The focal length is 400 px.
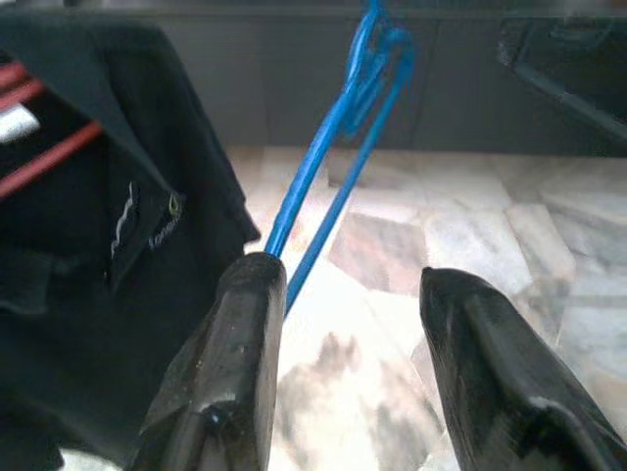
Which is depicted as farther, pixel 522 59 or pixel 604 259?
pixel 604 259

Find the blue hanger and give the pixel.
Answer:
(316, 152)

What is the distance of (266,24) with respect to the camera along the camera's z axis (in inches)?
32.65

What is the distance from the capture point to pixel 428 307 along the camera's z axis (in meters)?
0.094

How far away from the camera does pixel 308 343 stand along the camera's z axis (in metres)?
0.956

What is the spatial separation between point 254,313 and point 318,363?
90.1cm

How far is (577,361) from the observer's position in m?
0.915

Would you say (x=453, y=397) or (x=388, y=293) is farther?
(x=388, y=293)

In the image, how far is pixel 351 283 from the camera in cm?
109.1

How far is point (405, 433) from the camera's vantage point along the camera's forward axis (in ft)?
2.657

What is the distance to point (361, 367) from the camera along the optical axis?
913mm

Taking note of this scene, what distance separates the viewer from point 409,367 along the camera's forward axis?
0.912 meters

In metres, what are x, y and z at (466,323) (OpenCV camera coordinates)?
(0.027, 0.016, 0.072)

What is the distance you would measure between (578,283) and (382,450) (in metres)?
0.727

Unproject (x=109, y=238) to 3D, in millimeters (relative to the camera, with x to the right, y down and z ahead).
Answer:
(-175, 5, 330)

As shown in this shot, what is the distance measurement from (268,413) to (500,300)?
48 millimetres

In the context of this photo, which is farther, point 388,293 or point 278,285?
point 388,293

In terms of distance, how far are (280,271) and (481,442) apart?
4.9 centimetres
